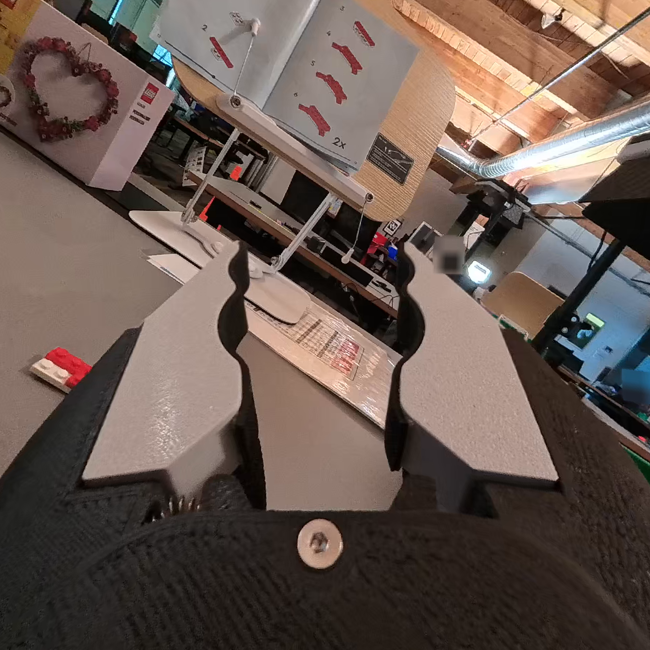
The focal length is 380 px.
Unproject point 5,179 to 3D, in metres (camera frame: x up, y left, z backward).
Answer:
(0.128, 0.276, -0.316)

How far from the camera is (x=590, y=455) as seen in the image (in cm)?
6.8

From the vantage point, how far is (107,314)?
0.825 feet

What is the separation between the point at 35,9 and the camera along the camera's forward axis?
1.202ft

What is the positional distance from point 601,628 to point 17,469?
0.276ft

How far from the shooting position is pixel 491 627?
0.05 m

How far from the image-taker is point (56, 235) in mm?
293

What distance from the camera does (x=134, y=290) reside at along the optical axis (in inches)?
11.66

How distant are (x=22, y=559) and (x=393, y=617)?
0.163 ft

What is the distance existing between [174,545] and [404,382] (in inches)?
1.88

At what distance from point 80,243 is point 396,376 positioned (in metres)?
0.32

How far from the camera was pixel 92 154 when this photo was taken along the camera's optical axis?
399mm

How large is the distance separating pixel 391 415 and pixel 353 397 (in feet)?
0.95

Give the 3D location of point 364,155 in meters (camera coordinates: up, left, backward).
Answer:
(0.195, -0.044, -0.414)

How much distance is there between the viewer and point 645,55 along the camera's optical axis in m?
2.64

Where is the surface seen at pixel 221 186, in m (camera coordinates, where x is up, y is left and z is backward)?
(0.673, 0.494, -1.750)

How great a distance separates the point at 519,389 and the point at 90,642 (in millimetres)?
75

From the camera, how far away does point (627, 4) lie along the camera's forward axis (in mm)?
2503
